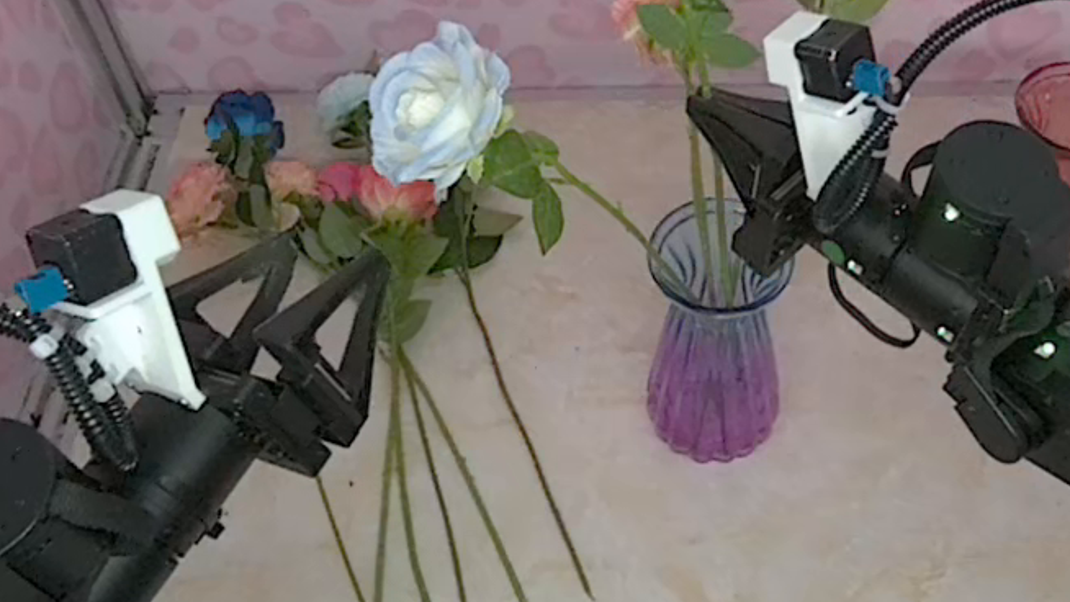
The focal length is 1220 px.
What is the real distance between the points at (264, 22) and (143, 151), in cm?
18.2
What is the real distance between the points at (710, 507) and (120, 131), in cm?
73.7
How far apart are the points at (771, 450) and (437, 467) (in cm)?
26.6
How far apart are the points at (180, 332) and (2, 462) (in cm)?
8.9
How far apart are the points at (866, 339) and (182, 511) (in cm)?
37.5
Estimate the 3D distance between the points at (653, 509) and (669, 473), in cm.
3.1
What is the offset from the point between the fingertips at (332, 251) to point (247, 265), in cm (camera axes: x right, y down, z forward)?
-4.2, 0.7, 0.0
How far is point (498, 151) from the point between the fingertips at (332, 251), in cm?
10.1
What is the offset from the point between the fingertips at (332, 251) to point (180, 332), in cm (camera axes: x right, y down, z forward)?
-3.9, 3.0, -9.2
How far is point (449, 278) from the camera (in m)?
1.089
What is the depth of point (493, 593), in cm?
90.8
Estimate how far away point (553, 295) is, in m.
1.077
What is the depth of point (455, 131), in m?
0.616
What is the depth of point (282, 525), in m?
0.939
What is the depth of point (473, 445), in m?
0.983
